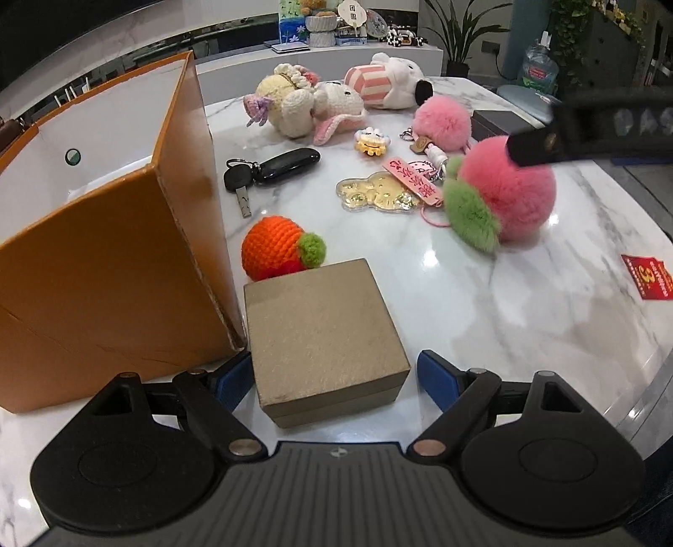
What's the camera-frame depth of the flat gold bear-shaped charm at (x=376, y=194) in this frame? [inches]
Approximately 9.4 inches.
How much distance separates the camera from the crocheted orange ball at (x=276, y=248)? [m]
The depth is 0.161 metres.
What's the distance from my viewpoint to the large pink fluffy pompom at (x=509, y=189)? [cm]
It's roughly 18.0 centimetres from the lens.
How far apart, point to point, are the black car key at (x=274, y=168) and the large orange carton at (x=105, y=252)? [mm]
Best guess: 191 millimetres.
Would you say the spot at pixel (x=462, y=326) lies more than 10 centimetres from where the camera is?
Yes.
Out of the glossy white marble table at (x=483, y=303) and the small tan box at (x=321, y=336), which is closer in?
The small tan box is nearer the lens.
